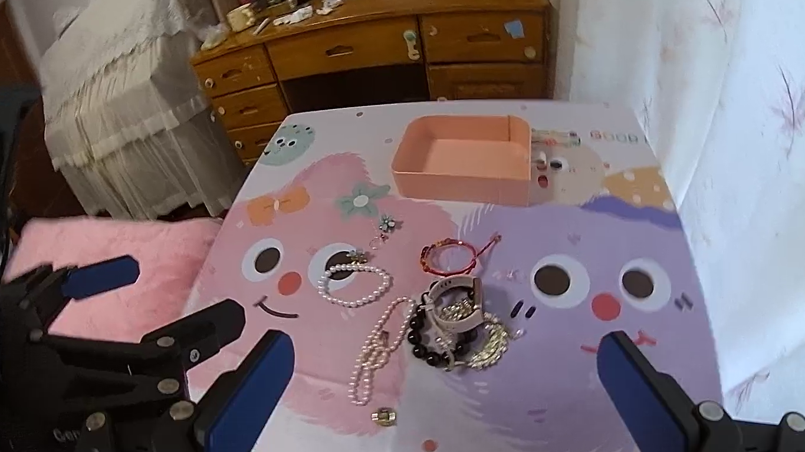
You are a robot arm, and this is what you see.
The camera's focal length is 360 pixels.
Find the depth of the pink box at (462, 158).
0.51 meters, roughly.

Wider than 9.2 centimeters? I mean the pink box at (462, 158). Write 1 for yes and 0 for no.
1

